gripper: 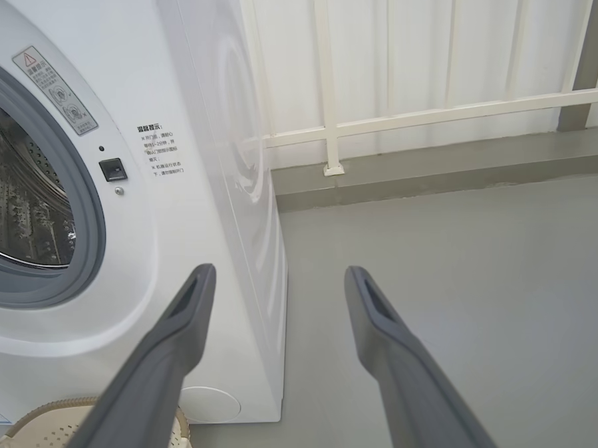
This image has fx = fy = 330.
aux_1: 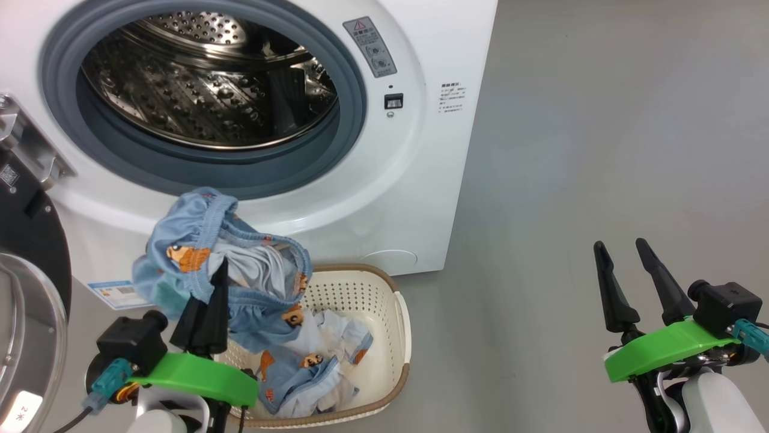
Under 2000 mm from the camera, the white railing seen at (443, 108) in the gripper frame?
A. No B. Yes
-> B. Yes
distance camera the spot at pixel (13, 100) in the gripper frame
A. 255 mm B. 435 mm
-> A. 255 mm
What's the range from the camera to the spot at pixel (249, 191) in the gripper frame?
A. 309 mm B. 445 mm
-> B. 445 mm
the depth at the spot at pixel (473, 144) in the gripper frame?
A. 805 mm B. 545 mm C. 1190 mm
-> C. 1190 mm
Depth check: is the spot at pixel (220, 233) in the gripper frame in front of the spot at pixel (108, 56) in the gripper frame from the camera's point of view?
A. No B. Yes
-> A. No
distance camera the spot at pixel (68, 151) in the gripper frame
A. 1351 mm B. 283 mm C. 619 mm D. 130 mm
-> B. 283 mm
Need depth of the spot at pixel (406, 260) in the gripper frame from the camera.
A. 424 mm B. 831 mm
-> B. 831 mm
